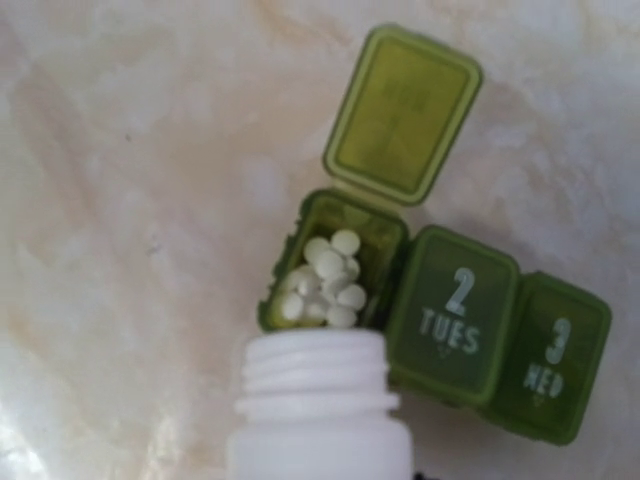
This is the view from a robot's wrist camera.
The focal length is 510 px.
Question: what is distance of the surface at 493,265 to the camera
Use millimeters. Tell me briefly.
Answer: Looking through the camera, the surface at 493,265 is about 124 millimeters away.

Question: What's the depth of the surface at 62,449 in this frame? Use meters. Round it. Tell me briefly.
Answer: Measured from the camera, the surface at 62,449 is 0.13 meters away.

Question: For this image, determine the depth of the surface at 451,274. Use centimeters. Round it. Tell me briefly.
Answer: From the lens, the surface at 451,274 is about 12 centimeters away.

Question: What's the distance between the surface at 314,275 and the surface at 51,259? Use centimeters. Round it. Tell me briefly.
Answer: Between the surface at 314,275 and the surface at 51,259, the distance is 8 centimeters.

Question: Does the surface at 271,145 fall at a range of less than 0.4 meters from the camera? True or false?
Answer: True.

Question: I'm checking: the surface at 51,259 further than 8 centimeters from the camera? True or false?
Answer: True.

